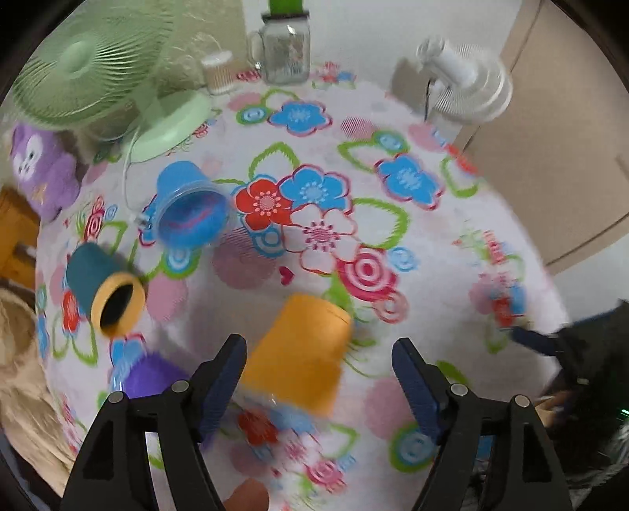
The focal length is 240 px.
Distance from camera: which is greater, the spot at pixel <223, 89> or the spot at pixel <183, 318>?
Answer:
the spot at pixel <223, 89>
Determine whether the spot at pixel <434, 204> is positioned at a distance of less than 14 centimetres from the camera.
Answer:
nope
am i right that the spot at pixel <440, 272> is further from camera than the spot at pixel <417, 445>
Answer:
yep
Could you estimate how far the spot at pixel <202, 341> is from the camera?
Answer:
19.0 centimetres
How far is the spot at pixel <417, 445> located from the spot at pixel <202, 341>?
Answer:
21.5 centimetres
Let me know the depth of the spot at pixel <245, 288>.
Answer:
20.6 centimetres
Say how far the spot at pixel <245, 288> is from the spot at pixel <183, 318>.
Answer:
6.6 centimetres
